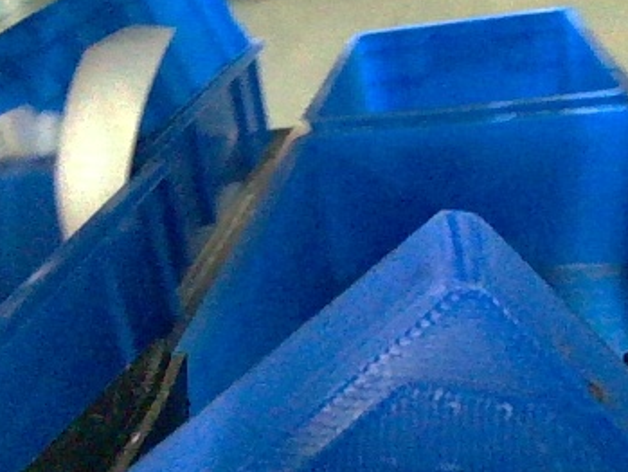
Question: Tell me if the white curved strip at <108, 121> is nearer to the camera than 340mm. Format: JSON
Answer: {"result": false}

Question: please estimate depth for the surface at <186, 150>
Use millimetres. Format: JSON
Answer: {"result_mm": 795}

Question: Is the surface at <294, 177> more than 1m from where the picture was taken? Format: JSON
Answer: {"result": false}

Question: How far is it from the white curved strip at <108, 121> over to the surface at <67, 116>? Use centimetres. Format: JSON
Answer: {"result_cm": 5.6}

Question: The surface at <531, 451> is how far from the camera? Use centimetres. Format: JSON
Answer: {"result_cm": 6.2}

